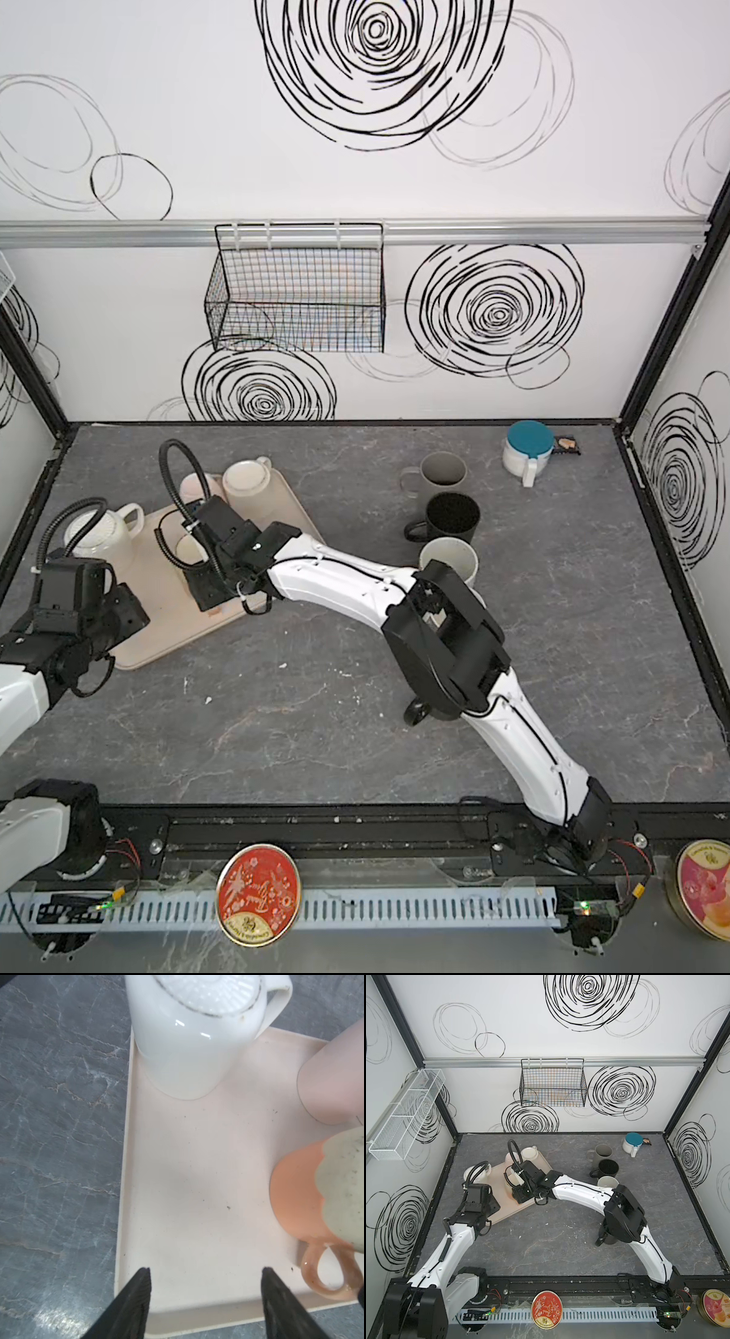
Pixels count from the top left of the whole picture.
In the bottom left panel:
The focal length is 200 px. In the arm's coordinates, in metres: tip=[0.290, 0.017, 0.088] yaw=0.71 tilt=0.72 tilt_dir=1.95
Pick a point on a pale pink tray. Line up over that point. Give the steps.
Pale pink tray: pixel (185, 1164)
Spot straight below the gripper: (176, 1246)
Offset right in the picture ≈ 0.006 m
Offset up in the picture ≈ 0.066 m
Picture right, in the arm's axes = (cos(yaw), sin(yaw)) = (cos(0.71), sin(0.71)) = (0.758, 0.652)
Picture up, in the arm's axes = (-sin(yaw), cos(yaw)) = (-0.652, 0.758)
Move = offset right × picture right + offset up × picture up = 0.006 × (0.758, 0.652) + 0.066 × (-0.652, 0.758) = (-0.038, 0.054) m
Target = tip + move = (0.290, 0.017) + (-0.038, 0.054) = (0.252, 0.071) m
Length of the move = √((-0.038)² + 0.054²) = 0.066 m
Lined up already (within 0.02 m)? 0.066 ≥ 0.02, so no
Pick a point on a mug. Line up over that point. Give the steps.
Mug: pixel (358, 1196)
Spot straight below the gripper: (176, 1246)
Offset right in the picture ≈ 0.098 m
Offset up in the picture ≈ 0.036 m
Picture right, in the arm's axes = (cos(yaw), sin(yaw)) = (cos(0.71), sin(0.71)) = (0.758, 0.652)
Picture up, in the arm's axes = (-sin(yaw), cos(yaw)) = (-0.652, 0.758)
Move = offset right × picture right + offset up × picture up = 0.098 × (0.758, 0.652) + 0.036 × (-0.652, 0.758) = (0.051, 0.091) m
Target = tip + move = (0.290, 0.017) + (0.051, 0.091) = (0.341, 0.108) m
Length of the move = √(0.051² + 0.091²) = 0.104 m
Lined up already (within 0.02 m)? 0.104 ≥ 0.02, so no
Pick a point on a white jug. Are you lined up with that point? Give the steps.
White jug: pixel (187, 1044)
Spot straight below the gripper: (176, 1246)
Offset right in the picture ≈ -0.008 m, ignoring height (the point only appears right of the landing spot because of the viewpoint)
Offset up in the picture ≈ 0.120 m
Picture right, in the arm's axes = (cos(yaw), sin(yaw)) = (cos(0.71), sin(0.71)) = (0.758, 0.652)
Picture up, in the arm's axes = (-sin(yaw), cos(yaw)) = (-0.652, 0.758)
Move = offset right × picture right + offset up × picture up = -0.008 × (0.758, 0.652) + 0.120 × (-0.652, 0.758) = (-0.084, 0.086) m
Target = tip + move = (0.290, 0.017) + (-0.084, 0.086) = (0.206, 0.103) m
Length of the move = √((-0.084)² + 0.086²) = 0.120 m
Lined up (within 0.02 m)? 0.120 ≥ 0.02, so no
